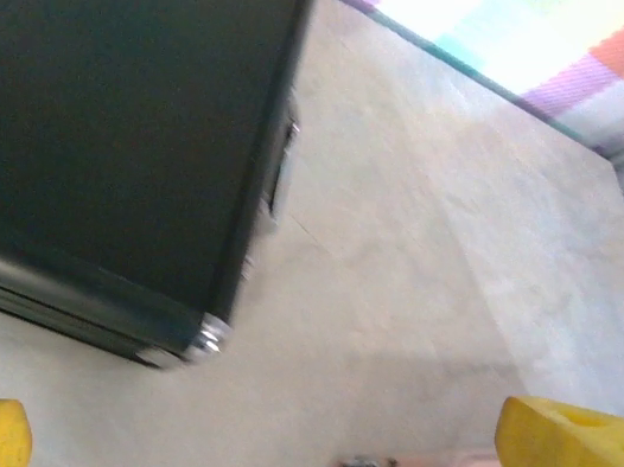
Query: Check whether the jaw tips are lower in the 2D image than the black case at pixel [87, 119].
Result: Yes.
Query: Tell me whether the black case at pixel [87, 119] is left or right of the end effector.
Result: Easy: left.
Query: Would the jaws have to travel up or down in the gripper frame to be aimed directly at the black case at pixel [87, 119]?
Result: It's up in the gripper's frame.
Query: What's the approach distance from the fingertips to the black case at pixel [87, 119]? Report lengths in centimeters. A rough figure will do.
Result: About 12 centimeters.
